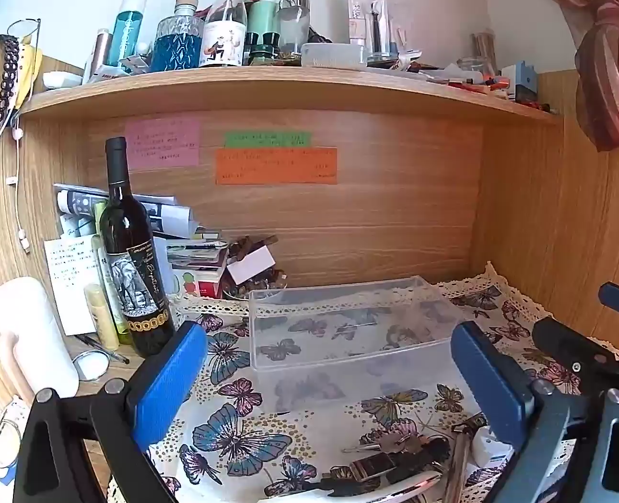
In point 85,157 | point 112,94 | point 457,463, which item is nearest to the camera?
point 457,463

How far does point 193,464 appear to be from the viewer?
20.0 centimetres

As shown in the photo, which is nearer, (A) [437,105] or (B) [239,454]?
(B) [239,454]

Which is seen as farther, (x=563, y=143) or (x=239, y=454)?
(x=563, y=143)

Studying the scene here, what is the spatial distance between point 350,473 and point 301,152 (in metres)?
0.46

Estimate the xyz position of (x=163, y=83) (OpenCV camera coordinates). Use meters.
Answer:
(-0.145, -0.160, 0.226)

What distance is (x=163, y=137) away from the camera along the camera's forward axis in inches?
16.93

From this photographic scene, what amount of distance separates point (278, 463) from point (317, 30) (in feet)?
2.04

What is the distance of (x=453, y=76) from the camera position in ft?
0.96

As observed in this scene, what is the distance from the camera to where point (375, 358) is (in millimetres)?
281

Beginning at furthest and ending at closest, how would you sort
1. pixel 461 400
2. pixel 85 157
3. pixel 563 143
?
pixel 85 157 > pixel 563 143 > pixel 461 400

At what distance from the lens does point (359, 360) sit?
27.4cm

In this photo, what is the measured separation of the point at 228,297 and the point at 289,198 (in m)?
0.19

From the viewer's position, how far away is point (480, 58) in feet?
1.16

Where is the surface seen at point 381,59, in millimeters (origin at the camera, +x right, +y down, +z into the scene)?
(78, -216, 273)

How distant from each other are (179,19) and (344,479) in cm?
48.9

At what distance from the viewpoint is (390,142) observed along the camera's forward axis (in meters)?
0.49

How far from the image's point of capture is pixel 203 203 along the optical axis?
48.2 cm

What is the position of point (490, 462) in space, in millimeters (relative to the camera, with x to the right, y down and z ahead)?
(160, 197, 179)

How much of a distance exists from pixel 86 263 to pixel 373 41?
55.8cm

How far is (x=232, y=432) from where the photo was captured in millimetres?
248

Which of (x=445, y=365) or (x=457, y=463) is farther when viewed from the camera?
(x=445, y=365)

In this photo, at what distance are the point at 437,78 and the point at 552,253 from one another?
12.93 inches
